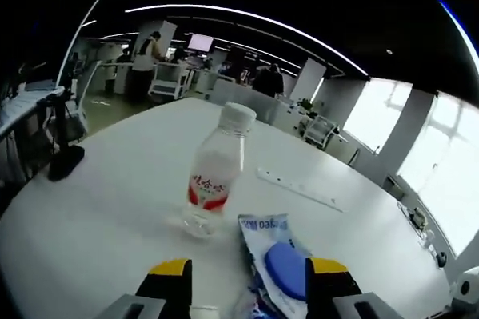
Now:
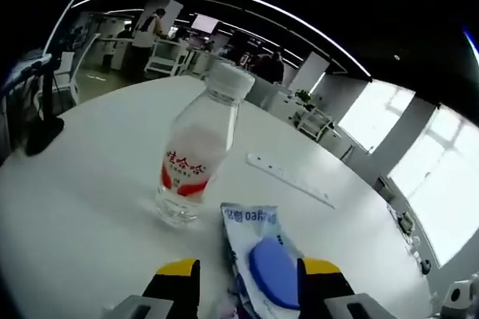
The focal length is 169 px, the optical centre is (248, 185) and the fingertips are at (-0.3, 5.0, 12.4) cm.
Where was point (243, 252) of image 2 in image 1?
[259, 254]
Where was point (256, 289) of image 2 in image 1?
[272, 284]
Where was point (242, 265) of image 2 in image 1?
[260, 265]
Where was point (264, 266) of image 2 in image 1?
[278, 265]
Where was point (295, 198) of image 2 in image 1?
[305, 206]
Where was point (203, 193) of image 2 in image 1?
[223, 207]
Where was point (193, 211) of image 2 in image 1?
[216, 223]
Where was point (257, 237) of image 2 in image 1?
[271, 241]
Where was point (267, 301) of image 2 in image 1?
[282, 293]
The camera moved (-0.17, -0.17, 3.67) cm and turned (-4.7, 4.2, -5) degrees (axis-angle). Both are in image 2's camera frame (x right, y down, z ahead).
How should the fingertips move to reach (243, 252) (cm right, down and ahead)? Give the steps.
In image 1: (259, 254)
Lens distortion: too large to triangulate
Depth by eye ~ 18.2 cm
Right of the camera ~ -0.6 cm
Down from the camera ~ 7.6 cm
Offset = (right, down, depth) - fingertips = (-0.6, 7.6, 18.2) - (-0.3, 5.0, 12.4) = (-0.3, 2.6, 5.8) cm
Would the fingertips close on that exact spot? no
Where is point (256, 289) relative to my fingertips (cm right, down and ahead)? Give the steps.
In image 1: (272, 284)
Lens distortion: noticeable, but triangulation still works here
Without the rotation = (272, 284) rotated by (4.7, -4.2, 5) degrees = (251, 267)
Shift in y = 267 - 289 = -22 px
Pixels from centre = 267 - 185 = 82 px
Depth = (focal length * move down - pixels from centre * move ahead) / shift = (169 * (-0.17) - 82 * 3.67) / (-22) = (-28.73 - 300.94) / (-22) = -329.67 / (-22) = 15.0 cm
Right of the camera ~ 0.8 cm
Down from the camera ~ 10.6 cm
Offset = (right, down, depth) - fingertips = (0.8, 10.6, 15.0) - (-0.3, 5.0, 12.4) = (1.1, 5.6, 2.6) cm
Would the fingertips close on that exact spot? no
